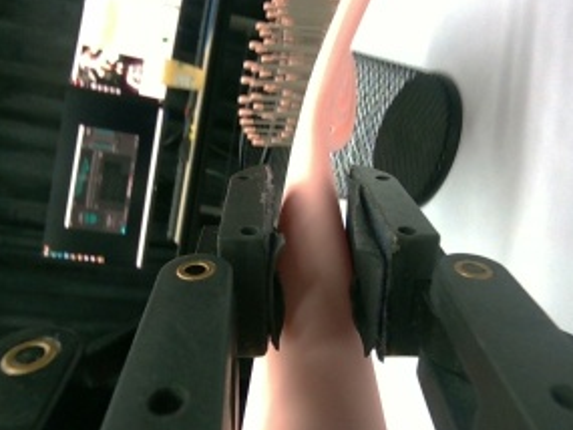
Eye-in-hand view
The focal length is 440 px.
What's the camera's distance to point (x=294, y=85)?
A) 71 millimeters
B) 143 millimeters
B) 143 millimeters
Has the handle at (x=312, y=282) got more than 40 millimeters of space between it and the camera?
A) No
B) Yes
B) Yes
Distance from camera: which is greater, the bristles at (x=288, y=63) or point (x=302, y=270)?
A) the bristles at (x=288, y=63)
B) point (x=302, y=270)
A) the bristles at (x=288, y=63)
